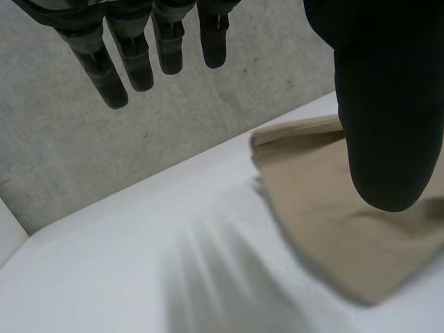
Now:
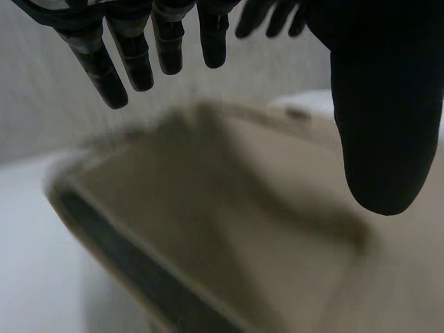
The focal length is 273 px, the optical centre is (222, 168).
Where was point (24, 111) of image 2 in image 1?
[150, 103]
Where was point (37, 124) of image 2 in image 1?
[159, 111]
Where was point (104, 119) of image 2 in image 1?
[201, 97]
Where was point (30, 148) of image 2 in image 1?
[158, 129]
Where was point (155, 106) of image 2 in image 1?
[235, 77]
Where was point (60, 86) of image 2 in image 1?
[168, 79]
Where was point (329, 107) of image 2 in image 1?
hidden
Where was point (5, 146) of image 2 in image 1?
[144, 131]
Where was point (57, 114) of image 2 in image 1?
[170, 100]
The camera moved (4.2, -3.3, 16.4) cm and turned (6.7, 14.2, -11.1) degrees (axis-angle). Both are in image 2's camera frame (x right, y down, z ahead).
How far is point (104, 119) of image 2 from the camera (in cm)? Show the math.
Match in image 1: (201, 97)
Lens distortion: small
Corrected for the turn = (201, 97) rotated by (-6.7, -14.2, 11.1) degrees = (144, 118)
Parallax in x = 144 - 104 = 40 px
Pixels from centre = 144 - 222 = -78 px
Depth = (focal length * move right - pixels from centre * move ahead) / parallax = (273 * 4.2 - (-78) * 16.4) / 40 = (1146.6 - (-1279.2)) / 40 = 2425.8 / 40 = 60.6 cm
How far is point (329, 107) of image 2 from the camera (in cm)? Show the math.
Match in image 1: hidden, so can't triangulate
Depth ~ 79.2 cm
